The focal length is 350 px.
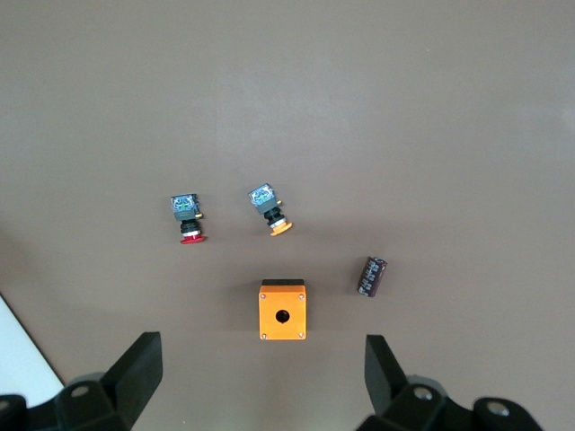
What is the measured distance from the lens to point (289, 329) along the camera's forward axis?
1.793 feet

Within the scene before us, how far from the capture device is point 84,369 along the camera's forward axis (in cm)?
62.2

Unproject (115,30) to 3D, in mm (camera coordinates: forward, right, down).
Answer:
(525, -266, -284)

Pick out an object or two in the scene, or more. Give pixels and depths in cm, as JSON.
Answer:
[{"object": "orange box", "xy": [283, 312], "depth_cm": 56.8}]

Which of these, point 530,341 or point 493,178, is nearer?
point 493,178

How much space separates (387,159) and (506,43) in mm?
250

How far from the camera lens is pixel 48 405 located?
0.106 m

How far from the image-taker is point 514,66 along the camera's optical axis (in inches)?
21.12

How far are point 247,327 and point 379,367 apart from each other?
519 mm

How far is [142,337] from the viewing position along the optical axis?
143 mm

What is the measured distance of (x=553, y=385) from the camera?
2.076 ft

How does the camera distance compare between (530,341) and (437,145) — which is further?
(530,341)

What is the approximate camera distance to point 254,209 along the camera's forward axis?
1.882 ft

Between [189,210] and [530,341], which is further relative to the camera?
[530,341]

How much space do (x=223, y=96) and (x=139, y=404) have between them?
492 millimetres

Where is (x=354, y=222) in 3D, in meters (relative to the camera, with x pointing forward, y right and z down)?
(0.578, 0.107, 0.009)

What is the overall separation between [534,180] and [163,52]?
2.062 feet

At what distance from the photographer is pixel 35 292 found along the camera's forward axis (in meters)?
0.596
